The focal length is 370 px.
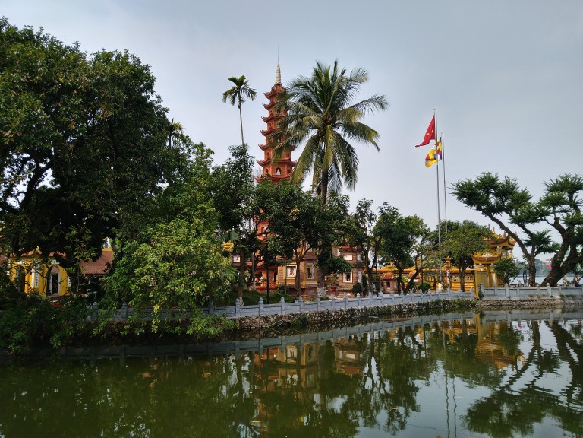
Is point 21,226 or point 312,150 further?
point 312,150

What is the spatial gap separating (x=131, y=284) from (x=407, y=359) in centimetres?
931

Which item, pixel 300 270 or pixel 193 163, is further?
pixel 300 270

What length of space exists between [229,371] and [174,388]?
6.39ft

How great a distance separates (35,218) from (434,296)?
81.2ft

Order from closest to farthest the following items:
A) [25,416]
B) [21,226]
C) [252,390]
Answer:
[25,416] → [252,390] → [21,226]

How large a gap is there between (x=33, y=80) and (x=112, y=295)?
6.97 m

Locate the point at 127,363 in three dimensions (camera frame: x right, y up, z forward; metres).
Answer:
(-5.32, -4.66, 12.09)

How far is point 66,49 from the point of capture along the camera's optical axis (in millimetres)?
12914

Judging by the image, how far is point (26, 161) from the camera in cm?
1256

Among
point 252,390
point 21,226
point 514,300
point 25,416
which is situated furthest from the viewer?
point 514,300

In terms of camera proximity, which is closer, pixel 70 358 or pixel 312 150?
pixel 70 358

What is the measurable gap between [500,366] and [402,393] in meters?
4.21

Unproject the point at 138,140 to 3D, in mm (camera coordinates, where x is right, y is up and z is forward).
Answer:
(-5658, 2906, 13812)

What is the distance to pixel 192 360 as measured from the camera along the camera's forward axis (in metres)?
12.4

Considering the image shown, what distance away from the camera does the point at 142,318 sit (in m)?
13.1

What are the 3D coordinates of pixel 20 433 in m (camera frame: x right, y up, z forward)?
(-4.93, -3.89, 6.78)

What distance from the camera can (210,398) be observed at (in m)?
8.80

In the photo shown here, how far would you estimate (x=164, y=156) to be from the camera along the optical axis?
1453cm

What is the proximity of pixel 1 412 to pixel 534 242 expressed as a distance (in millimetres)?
35335

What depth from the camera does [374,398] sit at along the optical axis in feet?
27.8

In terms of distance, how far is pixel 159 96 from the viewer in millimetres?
15188

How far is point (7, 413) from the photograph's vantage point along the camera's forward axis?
777cm
